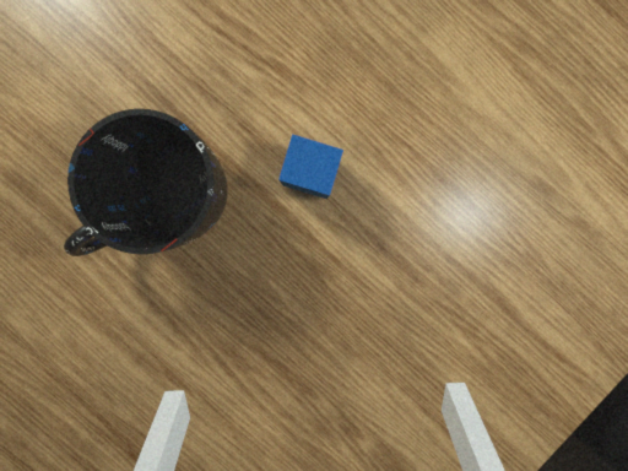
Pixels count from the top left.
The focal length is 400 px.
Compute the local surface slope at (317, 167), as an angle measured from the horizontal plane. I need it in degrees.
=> 0
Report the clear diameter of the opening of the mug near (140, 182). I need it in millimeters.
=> 83
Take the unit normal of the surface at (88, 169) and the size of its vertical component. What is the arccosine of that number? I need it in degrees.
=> 89
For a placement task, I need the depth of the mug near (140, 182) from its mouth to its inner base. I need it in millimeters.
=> 72
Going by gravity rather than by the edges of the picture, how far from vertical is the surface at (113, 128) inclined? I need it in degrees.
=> 2
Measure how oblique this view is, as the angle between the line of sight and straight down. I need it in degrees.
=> 2
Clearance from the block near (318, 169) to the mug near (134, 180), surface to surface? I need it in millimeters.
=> 39
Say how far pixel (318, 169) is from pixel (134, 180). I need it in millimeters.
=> 153
